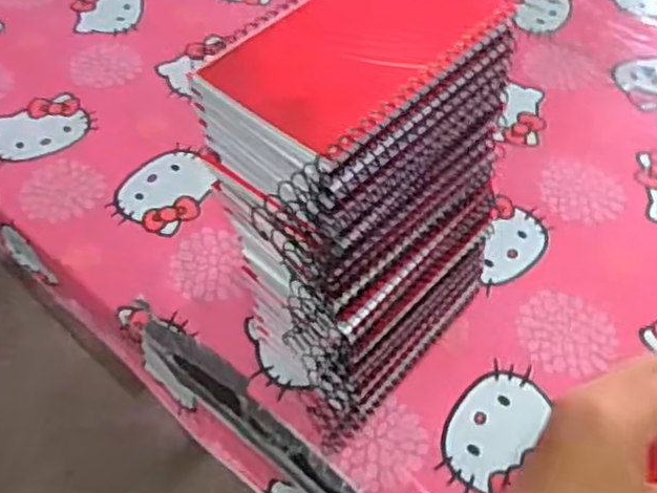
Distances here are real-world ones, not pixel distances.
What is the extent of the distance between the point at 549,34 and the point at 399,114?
463 mm

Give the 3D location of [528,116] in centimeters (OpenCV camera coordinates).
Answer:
(17.6, -11.4, 61.2)

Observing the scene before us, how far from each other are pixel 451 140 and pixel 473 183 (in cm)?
5.8

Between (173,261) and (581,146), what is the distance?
0.342m

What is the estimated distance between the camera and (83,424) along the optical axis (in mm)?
1281

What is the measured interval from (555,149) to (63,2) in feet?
1.694

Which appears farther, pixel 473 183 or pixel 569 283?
pixel 569 283

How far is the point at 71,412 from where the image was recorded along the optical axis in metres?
1.269

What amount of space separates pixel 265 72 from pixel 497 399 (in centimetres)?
27.3

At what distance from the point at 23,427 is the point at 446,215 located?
3.412ft

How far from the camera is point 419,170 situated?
34.6 cm

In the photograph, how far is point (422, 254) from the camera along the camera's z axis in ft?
1.322

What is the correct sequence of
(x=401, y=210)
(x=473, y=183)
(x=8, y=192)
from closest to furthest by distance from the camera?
(x=401, y=210) < (x=473, y=183) < (x=8, y=192)

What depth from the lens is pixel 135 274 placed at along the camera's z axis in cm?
53.9

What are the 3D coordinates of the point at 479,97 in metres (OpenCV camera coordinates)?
(0.074, -0.074, 0.344)

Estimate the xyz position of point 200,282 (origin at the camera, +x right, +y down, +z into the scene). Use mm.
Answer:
(-88, 23, 530)

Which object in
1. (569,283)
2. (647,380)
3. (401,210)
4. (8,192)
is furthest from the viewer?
(8,192)

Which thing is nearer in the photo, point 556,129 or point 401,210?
point 401,210

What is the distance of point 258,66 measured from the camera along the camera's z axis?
30.8 centimetres

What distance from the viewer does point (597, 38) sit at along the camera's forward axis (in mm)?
676

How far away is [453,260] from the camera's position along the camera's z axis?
441 mm

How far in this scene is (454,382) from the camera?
18.93 inches
